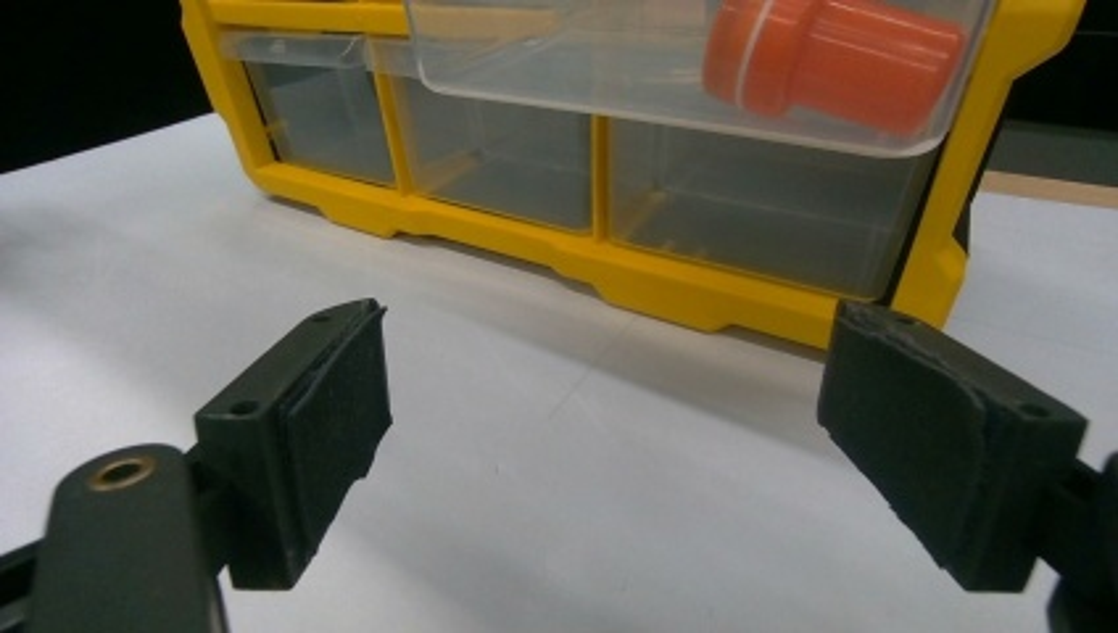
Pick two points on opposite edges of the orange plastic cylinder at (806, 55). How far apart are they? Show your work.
Real span ≈ 3.8 cm
Edge pixels: (710, 42), (950, 76)
Apparent span = sqrt((950 - 710)^2 + (76 - 42)^2) = 242 px
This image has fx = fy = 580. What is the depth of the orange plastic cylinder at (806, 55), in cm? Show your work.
Depth = focal length * real span / apparent span = 580 * 3.8 / 242 = 9.1 cm
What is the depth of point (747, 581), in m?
0.155
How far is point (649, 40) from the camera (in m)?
0.110
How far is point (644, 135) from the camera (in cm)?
22.2
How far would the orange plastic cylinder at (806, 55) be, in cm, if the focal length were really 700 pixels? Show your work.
Depth = focal length * real span / apparent span = 700 * 3.8 / 242 = 11.0 cm
